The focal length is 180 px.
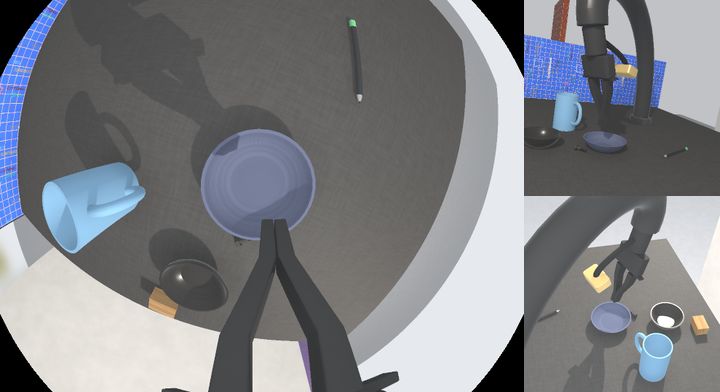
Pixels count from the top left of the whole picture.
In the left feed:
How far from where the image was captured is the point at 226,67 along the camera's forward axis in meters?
0.151

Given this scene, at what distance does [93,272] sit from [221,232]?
30.1 cm

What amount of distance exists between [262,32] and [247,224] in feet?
0.715

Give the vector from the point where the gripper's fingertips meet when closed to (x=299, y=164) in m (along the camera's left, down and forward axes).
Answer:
(-0.029, -0.055, 0.048)

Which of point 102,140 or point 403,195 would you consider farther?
point 403,195

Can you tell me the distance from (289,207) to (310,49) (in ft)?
0.604

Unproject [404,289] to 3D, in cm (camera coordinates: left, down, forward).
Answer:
(-202.9, 132.7, 171.3)

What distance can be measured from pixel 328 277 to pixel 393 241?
0.128 metres

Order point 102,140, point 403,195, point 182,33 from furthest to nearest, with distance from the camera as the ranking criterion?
point 403,195 → point 102,140 → point 182,33

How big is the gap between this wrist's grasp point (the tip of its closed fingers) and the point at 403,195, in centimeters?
22.5

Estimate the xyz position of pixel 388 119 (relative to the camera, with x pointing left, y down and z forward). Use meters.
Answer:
(-0.164, -0.099, 0.177)

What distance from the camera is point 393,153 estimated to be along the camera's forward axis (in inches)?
7.52

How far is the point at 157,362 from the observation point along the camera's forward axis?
256 mm

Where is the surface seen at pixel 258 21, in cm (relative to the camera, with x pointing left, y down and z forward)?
(0.5, -19.9, 13.4)

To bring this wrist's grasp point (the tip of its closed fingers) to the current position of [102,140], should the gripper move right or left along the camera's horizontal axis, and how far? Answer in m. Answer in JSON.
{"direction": "left", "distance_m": 0.213}

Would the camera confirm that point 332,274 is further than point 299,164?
Yes

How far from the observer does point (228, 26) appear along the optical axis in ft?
0.438

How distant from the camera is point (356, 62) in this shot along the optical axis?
14.8 cm

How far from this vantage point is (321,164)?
0.621 feet

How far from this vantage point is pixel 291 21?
5.32 inches

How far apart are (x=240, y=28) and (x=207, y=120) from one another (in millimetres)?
118

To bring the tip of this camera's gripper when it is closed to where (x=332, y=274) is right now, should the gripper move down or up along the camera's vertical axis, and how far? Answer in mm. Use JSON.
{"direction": "down", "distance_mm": 97}

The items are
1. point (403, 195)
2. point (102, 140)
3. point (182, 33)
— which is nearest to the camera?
point (182, 33)

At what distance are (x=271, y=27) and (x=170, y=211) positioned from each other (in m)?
0.246

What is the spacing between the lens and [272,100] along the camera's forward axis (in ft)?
0.543

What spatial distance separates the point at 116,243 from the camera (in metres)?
0.200

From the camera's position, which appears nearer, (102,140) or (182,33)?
(182,33)
